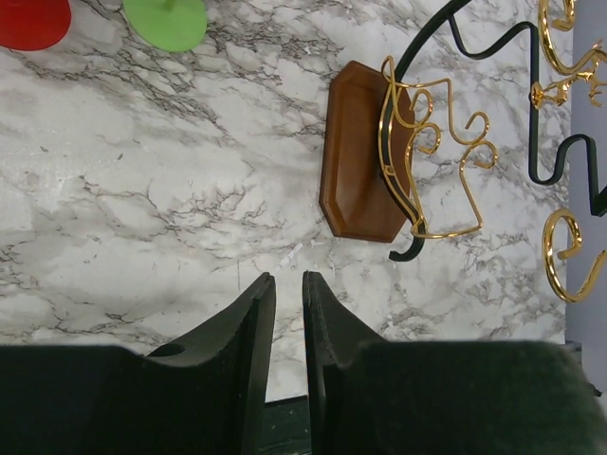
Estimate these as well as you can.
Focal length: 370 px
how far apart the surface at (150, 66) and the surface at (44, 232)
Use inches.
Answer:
About 6.8 inches.
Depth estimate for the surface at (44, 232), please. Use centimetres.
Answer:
About 29.8 centimetres.
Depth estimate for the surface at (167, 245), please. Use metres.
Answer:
About 0.347 metres.
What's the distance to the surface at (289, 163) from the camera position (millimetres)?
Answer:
About 416 millimetres.
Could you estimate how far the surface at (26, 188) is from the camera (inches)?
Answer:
About 11.5 inches.
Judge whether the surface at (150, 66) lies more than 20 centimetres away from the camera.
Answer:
Yes.
